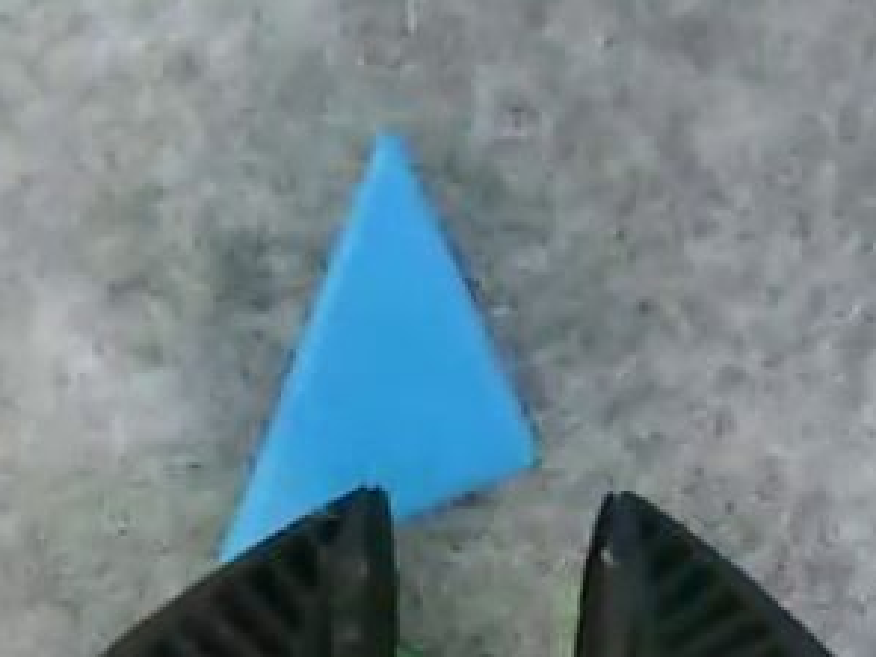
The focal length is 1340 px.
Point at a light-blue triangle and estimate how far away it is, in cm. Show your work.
Location: (401, 406)
Opposite edges: (299, 343), (528, 431)
Size in pixels = sqrt((528 - 299)**2 + (431 - 343)**2) = 245 px
Actual size ~ 2.4 cm
Distance from the camera = focal length * actual size / size in pixels = 1340 * 2.4 / 245 = 13.1 cm
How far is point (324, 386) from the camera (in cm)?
12.6
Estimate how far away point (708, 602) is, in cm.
11.2
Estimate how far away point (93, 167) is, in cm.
12.8
